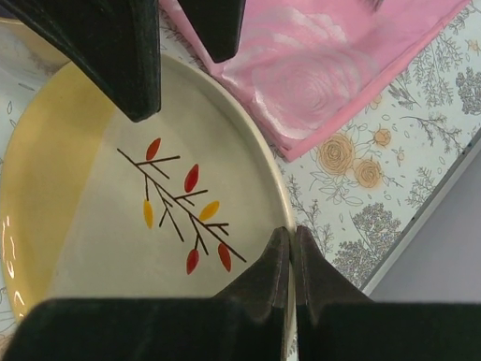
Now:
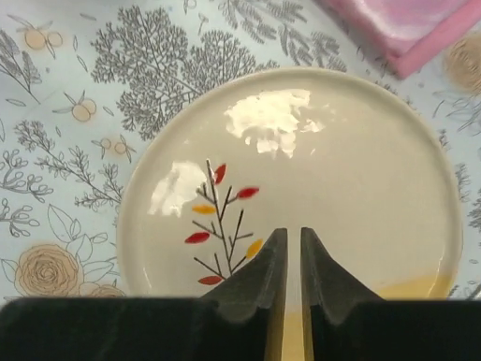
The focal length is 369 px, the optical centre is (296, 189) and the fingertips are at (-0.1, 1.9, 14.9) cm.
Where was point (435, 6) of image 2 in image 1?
[313, 118]
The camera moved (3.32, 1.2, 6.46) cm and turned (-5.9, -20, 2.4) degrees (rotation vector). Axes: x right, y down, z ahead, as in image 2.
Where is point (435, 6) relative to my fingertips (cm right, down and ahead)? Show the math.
In image 1: (313, 118)
Lens distortion: small
Corrected for the turn = (313, 118) rotated by (5.9, 20, -2.4) degrees = (448, 66)
Parallax in y = 66 - 6 = 60 px
Pixels from centre = 66 - 189 = -123 px
Depth = (focal length × move down - pixels from centre × move ahead) / parallax = (369 × 1.2 - (-123) × 6.46) / 60 = (442.8 - (-794.58)) / 60 = 1237.38 / 60 = 20.6 cm
Right of the camera ≈ 7.9 cm
Down from the camera ≈ -10.3 cm
Offset = (right, down, depth) - fingertips = (7.9, -10.3, 20.6) - (-0.1, 1.9, 14.9) = (8.0, -12.2, 5.7) cm
Between the fingers? no
